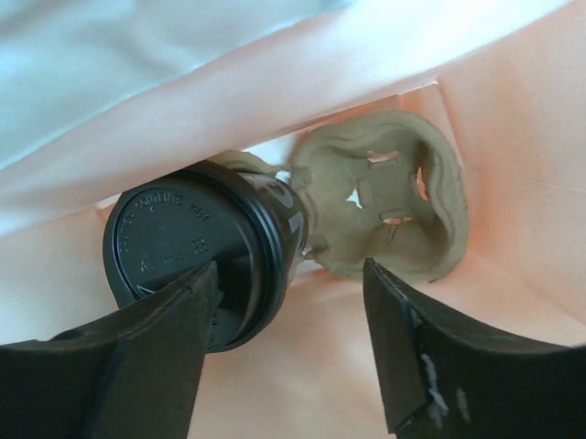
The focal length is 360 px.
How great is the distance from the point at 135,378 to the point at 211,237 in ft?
0.24

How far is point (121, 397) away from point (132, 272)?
0.09m

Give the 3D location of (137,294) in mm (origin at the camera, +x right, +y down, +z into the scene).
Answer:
(-66, 30, 153)

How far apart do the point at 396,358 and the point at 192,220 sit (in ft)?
0.29

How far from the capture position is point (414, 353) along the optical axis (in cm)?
8.8

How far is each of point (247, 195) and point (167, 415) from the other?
8.4 cm

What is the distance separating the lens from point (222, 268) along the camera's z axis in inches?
5.62

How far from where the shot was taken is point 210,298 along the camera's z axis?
13.6 cm

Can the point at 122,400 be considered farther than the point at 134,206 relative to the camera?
No

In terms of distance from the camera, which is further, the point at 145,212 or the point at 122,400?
the point at 145,212

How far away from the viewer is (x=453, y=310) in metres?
0.09

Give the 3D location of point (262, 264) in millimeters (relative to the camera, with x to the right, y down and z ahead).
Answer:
(-13, 17, 147)

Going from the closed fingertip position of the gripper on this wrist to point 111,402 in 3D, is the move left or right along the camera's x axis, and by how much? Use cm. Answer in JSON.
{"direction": "left", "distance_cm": 3.2}

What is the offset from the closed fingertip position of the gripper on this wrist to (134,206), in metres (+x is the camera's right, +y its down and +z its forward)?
(-0.063, -0.026, -0.004)

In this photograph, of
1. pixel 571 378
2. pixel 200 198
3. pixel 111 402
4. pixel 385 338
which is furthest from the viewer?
pixel 200 198

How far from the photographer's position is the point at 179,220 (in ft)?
0.47

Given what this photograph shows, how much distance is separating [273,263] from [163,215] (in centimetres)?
4.9

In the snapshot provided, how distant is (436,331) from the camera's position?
7.7cm

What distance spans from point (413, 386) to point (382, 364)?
0.105ft

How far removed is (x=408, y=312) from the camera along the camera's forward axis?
3.66 inches

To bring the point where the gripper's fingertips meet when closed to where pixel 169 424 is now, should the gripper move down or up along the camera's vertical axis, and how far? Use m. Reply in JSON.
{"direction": "down", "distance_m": 0.034}

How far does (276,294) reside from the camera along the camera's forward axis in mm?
154

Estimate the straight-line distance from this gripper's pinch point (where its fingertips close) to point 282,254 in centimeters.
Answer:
0.9

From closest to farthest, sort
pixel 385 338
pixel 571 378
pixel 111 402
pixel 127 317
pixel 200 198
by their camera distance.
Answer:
pixel 571 378, pixel 111 402, pixel 127 317, pixel 385 338, pixel 200 198

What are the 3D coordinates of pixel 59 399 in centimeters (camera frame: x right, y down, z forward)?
(-3.6, 2.7, 5.5)

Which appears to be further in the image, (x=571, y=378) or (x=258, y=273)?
(x=258, y=273)

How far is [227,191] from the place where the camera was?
0.479ft
